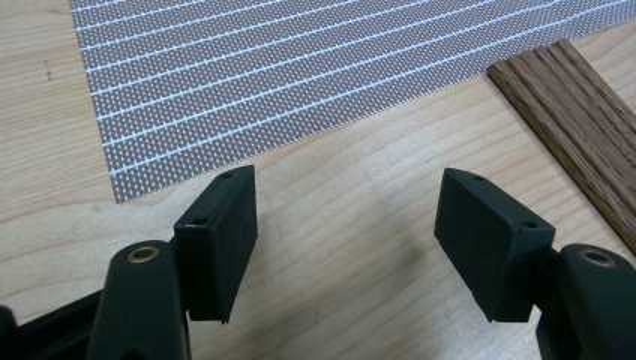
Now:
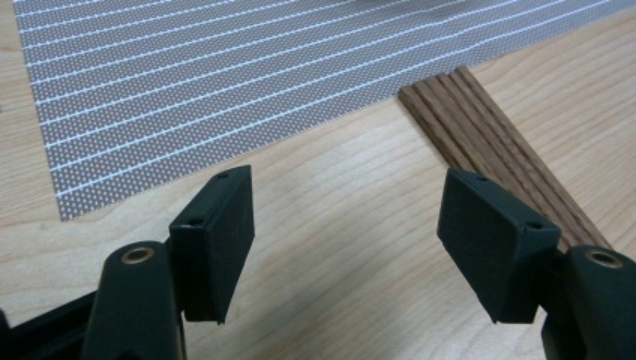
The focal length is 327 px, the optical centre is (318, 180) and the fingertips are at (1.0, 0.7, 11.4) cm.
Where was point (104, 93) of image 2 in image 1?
[150, 64]
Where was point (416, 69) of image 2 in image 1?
[506, 43]
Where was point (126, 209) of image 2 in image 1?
[186, 192]
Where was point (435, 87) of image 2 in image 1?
[534, 64]
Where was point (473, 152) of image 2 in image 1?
[584, 140]
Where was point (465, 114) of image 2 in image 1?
[571, 96]
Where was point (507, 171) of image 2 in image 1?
[628, 164]
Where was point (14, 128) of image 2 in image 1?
[64, 98]
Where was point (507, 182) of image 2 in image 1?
[627, 176]
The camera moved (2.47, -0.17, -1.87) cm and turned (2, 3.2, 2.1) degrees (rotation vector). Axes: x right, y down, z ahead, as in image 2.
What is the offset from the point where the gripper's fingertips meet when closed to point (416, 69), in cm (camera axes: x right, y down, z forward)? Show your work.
Match in image 1: (506, 43)
Lens distortion: small
Corrected for the turn = (506, 43) rotated by (-2, -3.2, -2.1) degrees = (475, 54)
Parallax in x = 475 - 416 = 59 px
Pixels from centre = 475 - 318 = 157 px
Depth = (focal length * move right - pixels from centre * move ahead) / parallax = (327 * 2.47 - 157 * (-1.87)) / 59 = (807.69 - (-293.59)) / 59 = 1101.28 / 59 = 18.7 cm
Right of the camera = (x - centre x) * depth / focal length = (416 - 318) * 18.7 / 327 = 5.6 cm
Down from the camera = (y - centre y) * depth / focal length = (69 - 180) * 18.7 / 327 = -6.3 cm
From the fingertips = (right, down, depth) - fingertips = (5.6, -6.3, 18.7) - (1.0, 0.7, 11.4) = (4.6, -7.0, 7.3) cm
If I closed now, would that point be between the fingertips? no
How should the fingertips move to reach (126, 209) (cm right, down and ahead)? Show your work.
Match in image 1: (186, 192)
Lens distortion: small
Corrected for the turn = (186, 192) rotated by (-2, -3.2, -2.1) degrees = (165, 209)
Parallax in x = 165 - 126 = 39 px
Pixels from centre = 165 - 318 = -153 px
Depth = (focal length * move right - pixels from centre * move ahead) / parallax = (327 * 2.47 - (-153) * (-1.87)) / 39 = (807.69 - 286.11) / 39 = 521.58 / 39 = 13.4 cm
Right of the camera = (x - centre x) * depth / focal length = (126 - 318) * 13.4 / 327 = -7.9 cm
Down from the camera = (y - centre y) * depth / focal length = (209 - 180) * 13.4 / 327 = 1.2 cm
From the fingertips = (right, down, depth) - fingertips = (-7.9, 1.2, 13.4) - (1.0, 0.7, 11.4) = (-8.9, 0.5, 2.0) cm
If I closed now, would that point be between the fingertips? no
